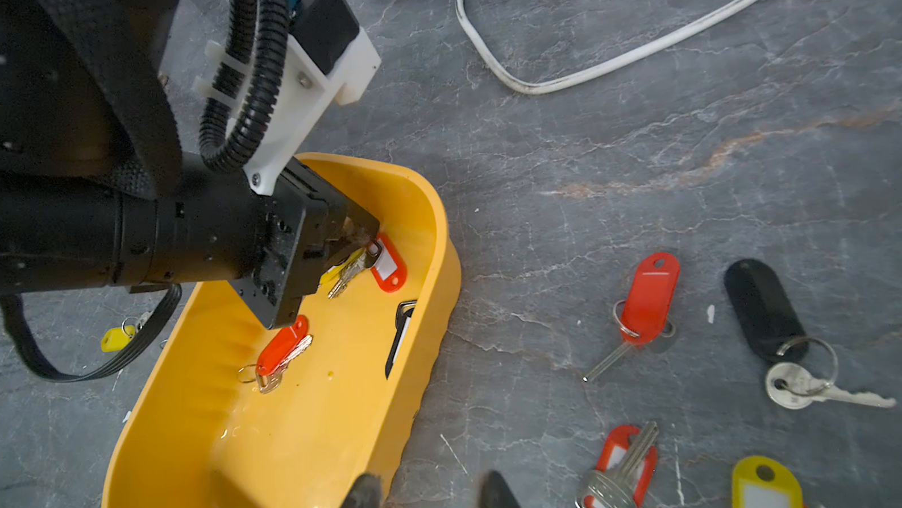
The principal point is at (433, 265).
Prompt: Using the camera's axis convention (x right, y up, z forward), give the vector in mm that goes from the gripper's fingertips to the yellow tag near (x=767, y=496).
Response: (140, -40, 63)

